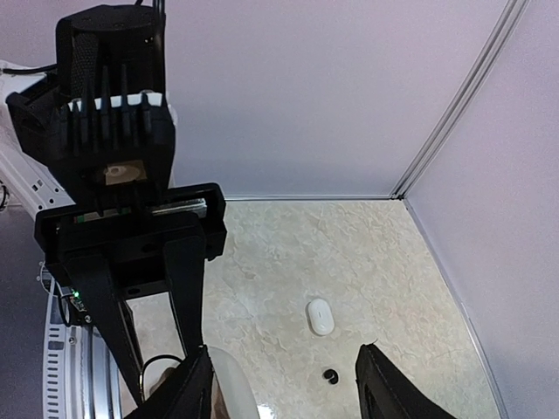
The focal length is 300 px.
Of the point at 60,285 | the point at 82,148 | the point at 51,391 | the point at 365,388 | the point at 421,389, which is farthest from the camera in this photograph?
the point at 421,389

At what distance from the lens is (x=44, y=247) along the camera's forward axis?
11.2cm

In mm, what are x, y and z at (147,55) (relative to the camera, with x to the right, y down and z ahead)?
(-75, -86, 140)

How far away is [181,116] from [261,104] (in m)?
0.149

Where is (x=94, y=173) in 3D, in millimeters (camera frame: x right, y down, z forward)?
(-53, -10, 73)

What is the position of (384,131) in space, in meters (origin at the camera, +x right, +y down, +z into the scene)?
(0.242, -0.180, 0.651)

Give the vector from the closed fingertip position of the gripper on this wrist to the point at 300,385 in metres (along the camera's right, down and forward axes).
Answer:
(0.031, 0.228, 0.322)

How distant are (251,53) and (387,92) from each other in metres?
0.298

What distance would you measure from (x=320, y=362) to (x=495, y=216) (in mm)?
483

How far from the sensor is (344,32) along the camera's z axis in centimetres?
44.7

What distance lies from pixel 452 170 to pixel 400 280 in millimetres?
310

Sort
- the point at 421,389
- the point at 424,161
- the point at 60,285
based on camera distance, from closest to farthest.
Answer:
the point at 60,285
the point at 421,389
the point at 424,161

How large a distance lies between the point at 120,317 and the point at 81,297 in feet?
0.062

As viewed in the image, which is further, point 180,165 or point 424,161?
point 424,161

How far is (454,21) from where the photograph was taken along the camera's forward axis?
1.462 feet

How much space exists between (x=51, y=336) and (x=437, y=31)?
88.0cm

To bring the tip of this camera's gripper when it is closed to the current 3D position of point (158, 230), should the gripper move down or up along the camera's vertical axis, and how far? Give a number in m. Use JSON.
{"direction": "up", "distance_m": 0.043}

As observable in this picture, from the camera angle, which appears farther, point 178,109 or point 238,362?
point 178,109

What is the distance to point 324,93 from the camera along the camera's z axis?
540 millimetres

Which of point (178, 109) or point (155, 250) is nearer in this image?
point (155, 250)

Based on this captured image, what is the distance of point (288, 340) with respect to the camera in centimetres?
46.3

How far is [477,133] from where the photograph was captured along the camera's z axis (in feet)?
1.901

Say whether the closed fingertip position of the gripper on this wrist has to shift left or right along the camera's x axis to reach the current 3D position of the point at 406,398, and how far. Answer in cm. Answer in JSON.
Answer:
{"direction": "right", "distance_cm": 2.9}

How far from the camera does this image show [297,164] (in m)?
0.670

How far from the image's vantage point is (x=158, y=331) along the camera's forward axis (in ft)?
1.357

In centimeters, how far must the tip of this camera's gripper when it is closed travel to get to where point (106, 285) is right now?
7.8

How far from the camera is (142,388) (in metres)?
0.097
